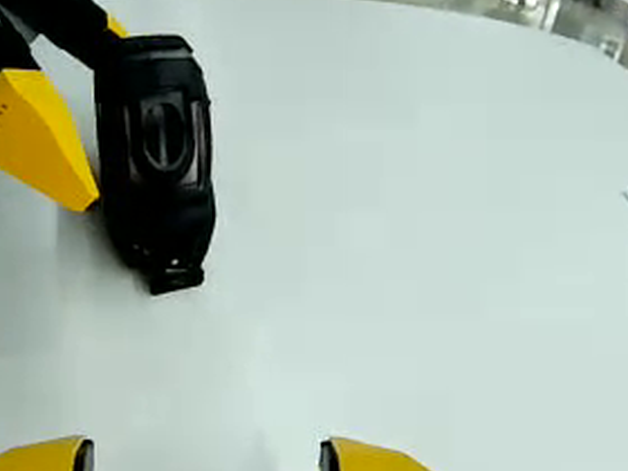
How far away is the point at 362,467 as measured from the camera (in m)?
0.096

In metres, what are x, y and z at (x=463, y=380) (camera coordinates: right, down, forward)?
(0.068, 0.063, 0.196)

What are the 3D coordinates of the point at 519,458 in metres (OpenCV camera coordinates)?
(0.091, 0.093, 0.173)

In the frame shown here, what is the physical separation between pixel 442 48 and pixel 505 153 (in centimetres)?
22.5

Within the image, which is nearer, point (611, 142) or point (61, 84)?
point (61, 84)

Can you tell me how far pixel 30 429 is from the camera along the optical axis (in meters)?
0.136

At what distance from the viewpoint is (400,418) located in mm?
177

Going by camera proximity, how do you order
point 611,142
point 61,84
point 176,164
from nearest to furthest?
point 176,164 < point 61,84 < point 611,142

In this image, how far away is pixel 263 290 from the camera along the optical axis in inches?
8.20

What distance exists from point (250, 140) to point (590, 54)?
2.684ft

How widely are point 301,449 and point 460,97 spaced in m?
0.355

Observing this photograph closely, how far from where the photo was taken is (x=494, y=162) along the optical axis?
339mm

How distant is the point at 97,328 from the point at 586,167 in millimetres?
408

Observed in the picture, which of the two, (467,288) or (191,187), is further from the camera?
(467,288)

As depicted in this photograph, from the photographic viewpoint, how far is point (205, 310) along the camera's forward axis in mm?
194

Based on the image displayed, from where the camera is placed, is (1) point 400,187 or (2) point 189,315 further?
(1) point 400,187

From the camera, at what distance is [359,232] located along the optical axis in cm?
25.0

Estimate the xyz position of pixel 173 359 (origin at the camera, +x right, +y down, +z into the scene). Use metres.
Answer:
(-0.052, 0.049, 0.173)

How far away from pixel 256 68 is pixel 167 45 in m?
0.193

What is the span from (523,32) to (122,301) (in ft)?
2.594

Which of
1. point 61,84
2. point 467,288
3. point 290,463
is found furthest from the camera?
point 61,84

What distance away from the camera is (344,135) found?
0.318 metres

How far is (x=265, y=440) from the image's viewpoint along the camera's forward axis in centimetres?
15.9
